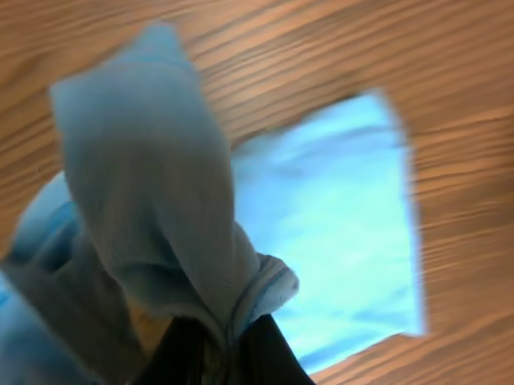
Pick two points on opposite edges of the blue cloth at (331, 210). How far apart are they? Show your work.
Real span ≈ 18.3 cm
Endpoints: (301, 124), (378, 342)
Span in pixels = √((378 − 301)² + (342 − 124)²) = 231 px
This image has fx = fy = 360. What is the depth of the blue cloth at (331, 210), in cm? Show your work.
Depth = focal length × real span / span in pixels = 360 × 18.3 / 231 = 28.5 cm
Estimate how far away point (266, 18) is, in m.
0.24
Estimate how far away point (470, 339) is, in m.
0.29
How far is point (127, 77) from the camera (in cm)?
23.2
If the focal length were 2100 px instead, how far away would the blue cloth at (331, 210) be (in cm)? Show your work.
Depth = focal length × real span / span in pixels = 2100 × 18.3 / 231 = 166.4 cm
